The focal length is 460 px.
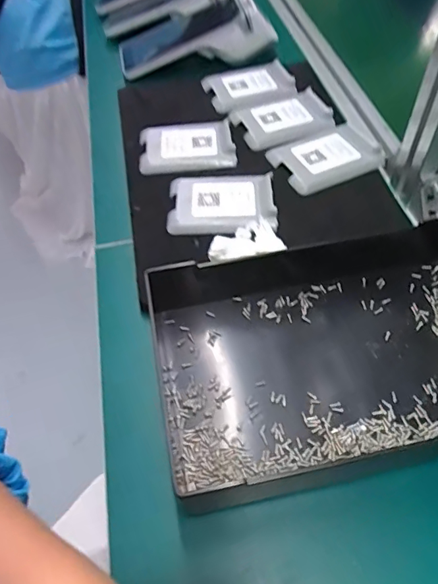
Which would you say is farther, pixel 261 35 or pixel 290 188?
pixel 261 35

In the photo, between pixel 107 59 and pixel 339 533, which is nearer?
pixel 339 533

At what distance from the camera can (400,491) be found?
0.966ft

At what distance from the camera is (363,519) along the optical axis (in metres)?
0.285

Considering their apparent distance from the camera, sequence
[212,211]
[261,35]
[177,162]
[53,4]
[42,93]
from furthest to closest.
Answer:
[42,93], [53,4], [261,35], [177,162], [212,211]

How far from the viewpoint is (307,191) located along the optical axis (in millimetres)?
458

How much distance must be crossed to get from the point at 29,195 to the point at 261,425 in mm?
1470

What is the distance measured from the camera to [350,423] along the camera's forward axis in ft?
1.034

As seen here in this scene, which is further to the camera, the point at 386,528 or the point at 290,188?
the point at 290,188

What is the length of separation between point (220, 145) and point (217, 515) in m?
0.364

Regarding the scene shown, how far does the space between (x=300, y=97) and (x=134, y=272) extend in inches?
12.20

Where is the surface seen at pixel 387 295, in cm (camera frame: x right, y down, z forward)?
(13.7, 0.3, 37.7)

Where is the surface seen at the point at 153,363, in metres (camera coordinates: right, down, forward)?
(-0.050, 0.054, 0.354)

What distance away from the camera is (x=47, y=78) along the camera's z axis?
3.619ft

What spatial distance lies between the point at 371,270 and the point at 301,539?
0.695 feet

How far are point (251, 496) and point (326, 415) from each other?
74 millimetres

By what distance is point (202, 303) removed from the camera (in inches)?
15.17

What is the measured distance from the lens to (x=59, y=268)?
1.502 m

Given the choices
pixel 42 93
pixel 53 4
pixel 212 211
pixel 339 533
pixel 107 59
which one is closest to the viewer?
pixel 339 533

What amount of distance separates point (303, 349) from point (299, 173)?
0.204 metres

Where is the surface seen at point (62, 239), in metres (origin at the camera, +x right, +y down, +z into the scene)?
(-0.521, -0.175, 1.537)

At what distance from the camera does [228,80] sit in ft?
1.965

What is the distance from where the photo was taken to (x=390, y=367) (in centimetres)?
33.7
